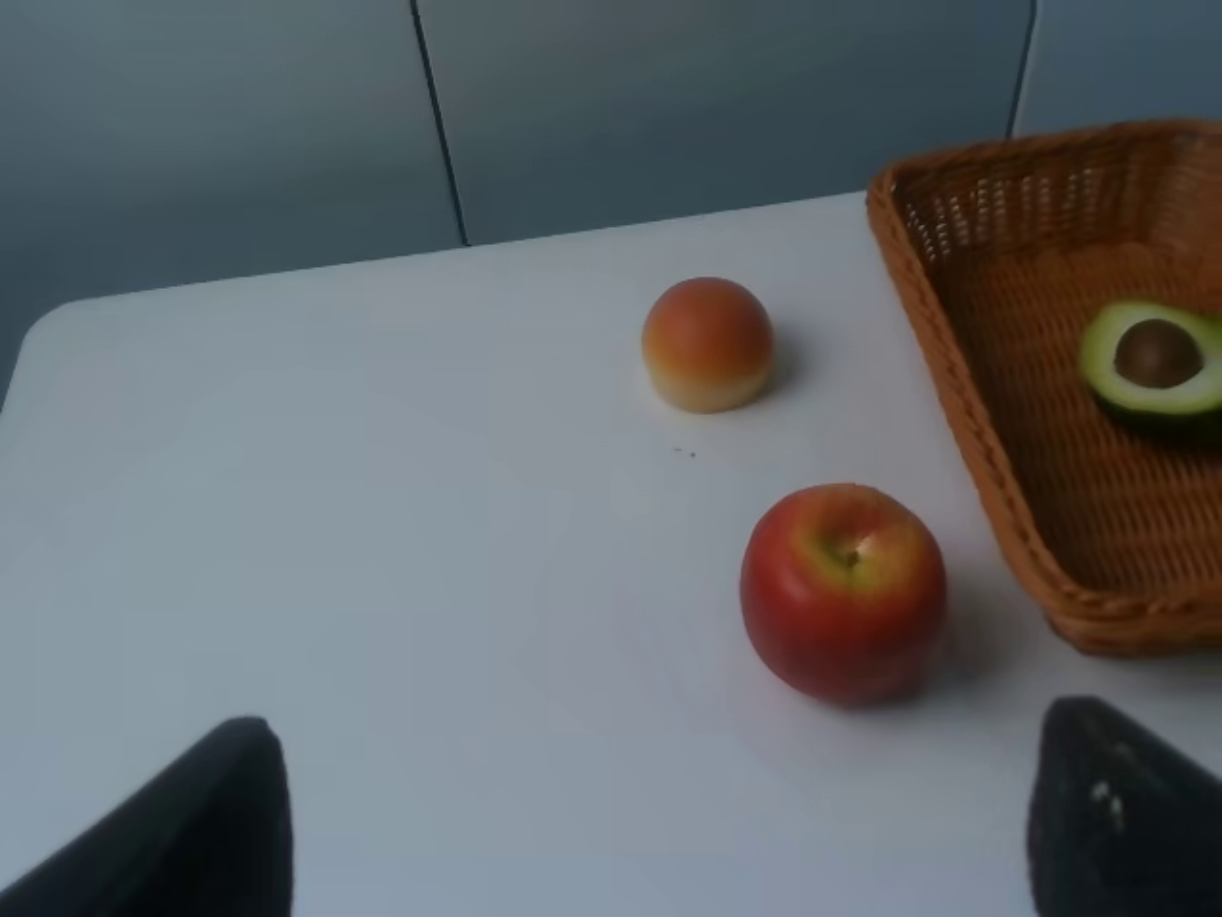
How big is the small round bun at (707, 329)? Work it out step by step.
Real size ≈ 6.7 cm
Opposite edges: (707, 277), (707, 411)
Size in pixels = 411 − 277 = 134 px
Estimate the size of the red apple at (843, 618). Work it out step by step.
Real size ≈ 8.8 cm
Opposite edges: (843, 484), (843, 705)
Size in pixels = 705 − 484 = 221 px
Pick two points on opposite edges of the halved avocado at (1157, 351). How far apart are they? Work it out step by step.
Real size ≈ 5.9 cm
Opposite edges: (1144, 432), (1165, 306)
Size in pixels = √((1165 − 1144)² + (432 − 306)²) = 128 px
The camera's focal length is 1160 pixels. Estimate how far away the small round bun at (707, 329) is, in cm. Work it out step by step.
Distance = focal length × real size / size in pixels = 1160 × 6.7 / 134 = 58.0 cm
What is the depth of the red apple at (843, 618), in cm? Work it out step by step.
Distance = focal length × real size / size in pixels = 1160 × 8.8 / 221 = 46.2 cm
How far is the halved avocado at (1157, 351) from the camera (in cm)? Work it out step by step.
Distance = focal length × real size / size in pixels = 1160 × 5.9 / 128 = 53.5 cm
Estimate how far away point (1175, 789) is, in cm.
8.5
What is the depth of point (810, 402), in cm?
59.1
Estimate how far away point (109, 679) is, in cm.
51.4
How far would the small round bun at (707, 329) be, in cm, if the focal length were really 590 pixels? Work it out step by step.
Distance = focal length × real size / size in pixels = 590 × 6.7 / 134 = 29.5 cm
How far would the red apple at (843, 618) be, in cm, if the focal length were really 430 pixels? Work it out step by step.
Distance = focal length × real size / size in pixels = 430 × 8.8 / 221 = 17.1 cm
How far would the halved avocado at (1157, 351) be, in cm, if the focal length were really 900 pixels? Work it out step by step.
Distance = focal length × real size / size in pixels = 900 × 5.9 / 128 = 41.5 cm
